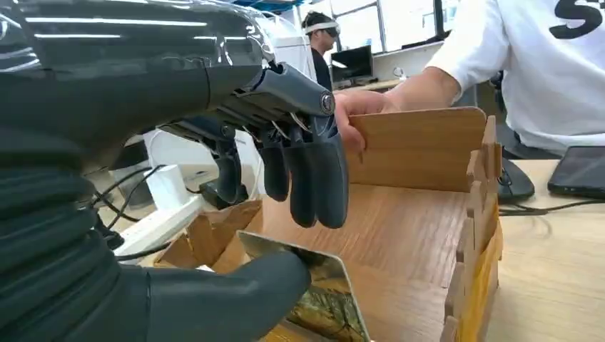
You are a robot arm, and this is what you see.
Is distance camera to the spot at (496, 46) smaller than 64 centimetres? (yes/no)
Yes.

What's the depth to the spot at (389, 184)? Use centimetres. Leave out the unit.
26.0

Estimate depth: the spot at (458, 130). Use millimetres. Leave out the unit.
213

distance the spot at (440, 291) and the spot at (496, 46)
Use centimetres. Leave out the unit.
46.9

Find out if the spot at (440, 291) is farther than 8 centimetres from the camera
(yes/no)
Yes.

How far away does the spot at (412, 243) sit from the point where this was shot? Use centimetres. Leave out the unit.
21.1

